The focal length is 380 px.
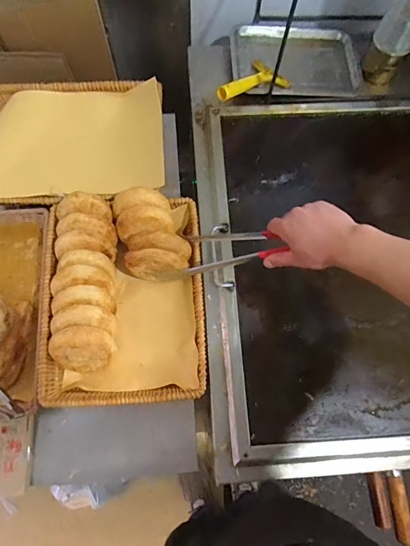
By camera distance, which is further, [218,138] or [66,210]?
[218,138]

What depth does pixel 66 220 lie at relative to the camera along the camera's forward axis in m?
0.715

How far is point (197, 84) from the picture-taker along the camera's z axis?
85.6cm

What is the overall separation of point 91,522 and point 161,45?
1479mm

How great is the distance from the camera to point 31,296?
29.76 inches

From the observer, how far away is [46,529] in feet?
4.141

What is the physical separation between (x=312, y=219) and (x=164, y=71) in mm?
741

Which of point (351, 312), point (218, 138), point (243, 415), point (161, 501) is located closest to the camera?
point (243, 415)

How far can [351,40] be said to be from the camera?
881mm

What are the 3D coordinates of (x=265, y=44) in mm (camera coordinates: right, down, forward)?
(141, -533, 889)

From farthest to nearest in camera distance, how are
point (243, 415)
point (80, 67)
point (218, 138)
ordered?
point (80, 67) → point (218, 138) → point (243, 415)

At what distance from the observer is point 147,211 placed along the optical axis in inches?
27.99

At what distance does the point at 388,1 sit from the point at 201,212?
546 millimetres

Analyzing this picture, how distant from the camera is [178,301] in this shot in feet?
2.504

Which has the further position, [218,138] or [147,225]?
[218,138]

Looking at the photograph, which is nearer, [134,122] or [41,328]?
[41,328]

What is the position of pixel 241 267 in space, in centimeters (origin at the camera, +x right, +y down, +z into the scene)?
(6.9, -1.0, 72.4)

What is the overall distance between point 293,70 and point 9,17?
0.653 metres

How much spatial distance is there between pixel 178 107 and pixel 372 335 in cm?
80.1

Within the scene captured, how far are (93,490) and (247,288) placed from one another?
20.79 inches

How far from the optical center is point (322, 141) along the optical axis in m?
0.820

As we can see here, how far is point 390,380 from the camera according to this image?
676mm

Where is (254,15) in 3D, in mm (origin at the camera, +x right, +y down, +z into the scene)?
(118, -609, 904)
